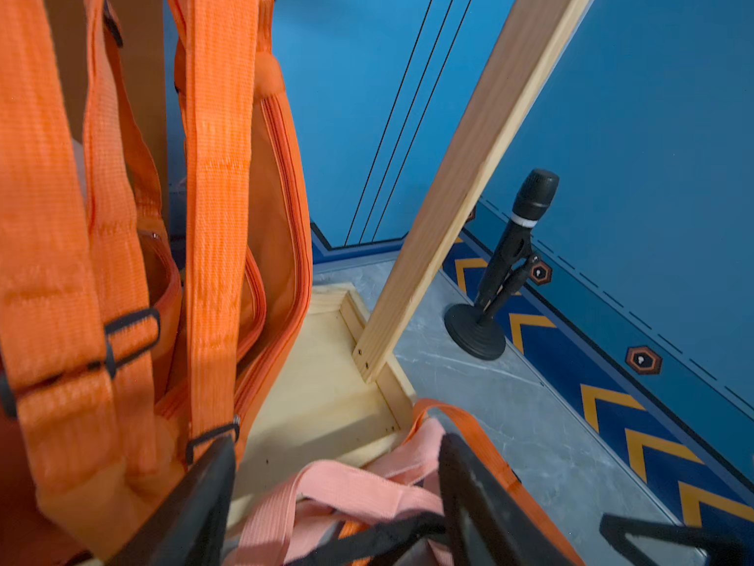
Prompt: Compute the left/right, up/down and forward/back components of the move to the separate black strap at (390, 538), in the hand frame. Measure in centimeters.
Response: right: 4.6 cm, down: 24.7 cm, forward: 9.8 cm

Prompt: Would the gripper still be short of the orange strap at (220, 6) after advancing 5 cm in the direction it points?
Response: yes

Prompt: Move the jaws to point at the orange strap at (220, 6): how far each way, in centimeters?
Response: left: 4.9 cm, up: 11.6 cm

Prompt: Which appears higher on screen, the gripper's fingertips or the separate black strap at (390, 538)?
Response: the gripper's fingertips

